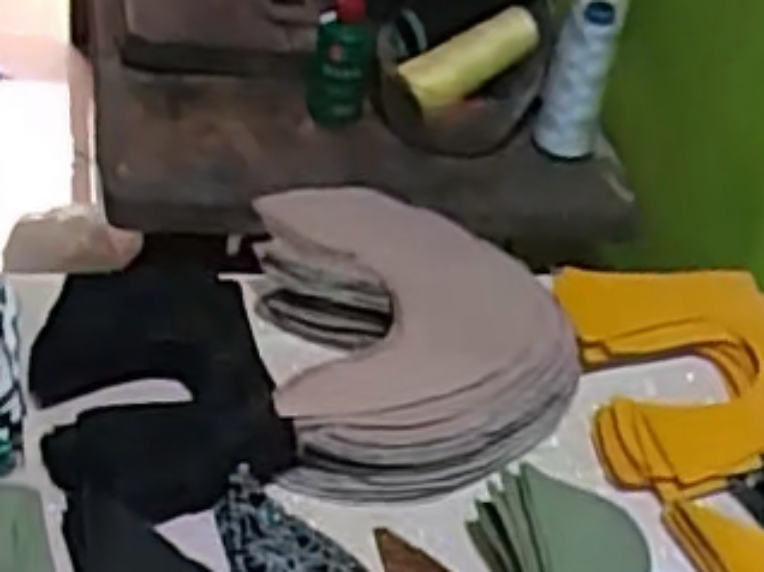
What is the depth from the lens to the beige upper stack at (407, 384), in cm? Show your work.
Edges: (264, 320), (570, 322)
Real span parallel to the image plane ≈ 17.9 cm
Span in the image = √((570 - 264)² + (322 - 320)²) = 306 px
Focal length ≈ 1360 px
Distance = focal length × real span / span in the image = 1360 × 17.9 / 306 = 79.6 cm
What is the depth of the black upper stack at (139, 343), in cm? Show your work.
Edges: (113, 271), (188, 515)
Real span parallel to the image plane ≈ 14.6 cm
Span in the image = √((188 - 113)² + (515 - 271)²) = 255 px
Distance = focal length × real span / span in the image = 1360 × 14.6 / 255 = 77.9 cm
